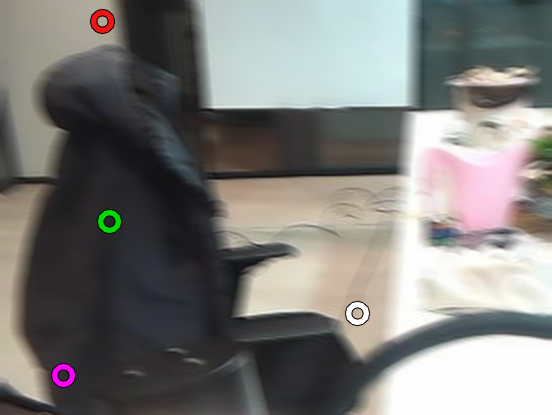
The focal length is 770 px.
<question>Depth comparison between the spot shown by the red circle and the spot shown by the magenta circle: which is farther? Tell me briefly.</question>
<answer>Looks like the spot shown by the red circle.</answer>
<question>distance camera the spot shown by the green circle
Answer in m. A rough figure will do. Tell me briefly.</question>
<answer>1.6 m from the camera.</answer>
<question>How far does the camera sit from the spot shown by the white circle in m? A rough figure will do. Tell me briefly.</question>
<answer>Somewhere near 3.1 m.</answer>
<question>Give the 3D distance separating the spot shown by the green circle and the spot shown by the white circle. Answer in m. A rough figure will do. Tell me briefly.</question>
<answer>The distance is about 1.7 m.</answer>
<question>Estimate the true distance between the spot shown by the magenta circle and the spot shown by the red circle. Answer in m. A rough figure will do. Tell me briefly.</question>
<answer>Roughly 3.9 m.</answer>
